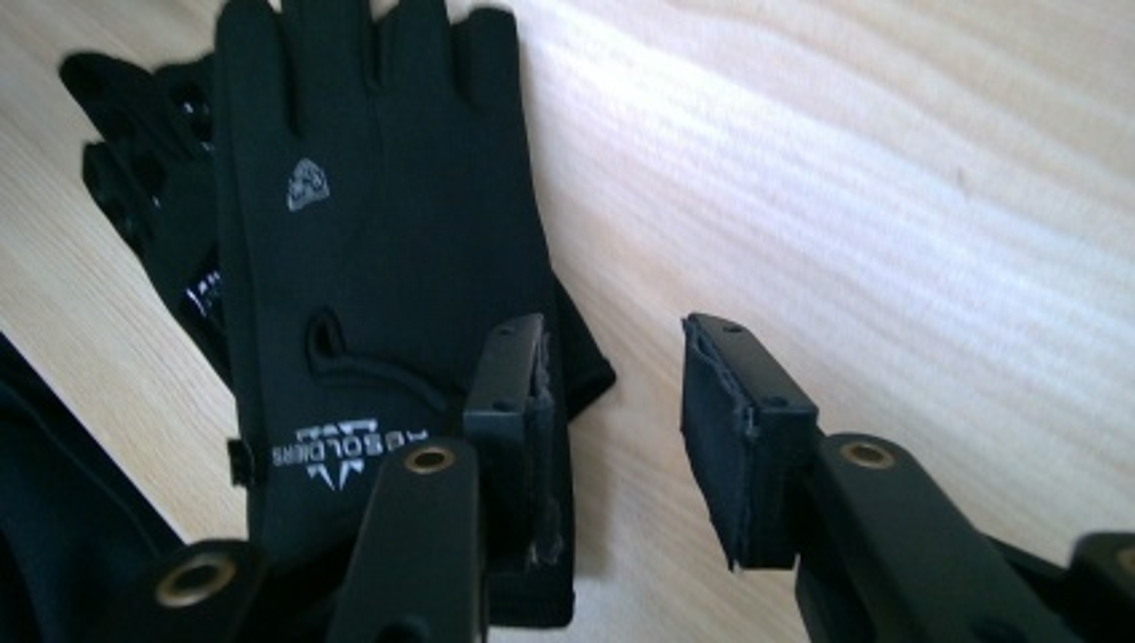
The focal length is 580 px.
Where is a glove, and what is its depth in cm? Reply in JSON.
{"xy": [384, 250], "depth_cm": 15.2}
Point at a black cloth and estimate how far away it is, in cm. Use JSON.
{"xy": [84, 531], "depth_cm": 20.2}
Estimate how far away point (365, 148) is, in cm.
16.0
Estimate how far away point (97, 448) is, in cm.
20.8
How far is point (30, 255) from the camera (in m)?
0.215
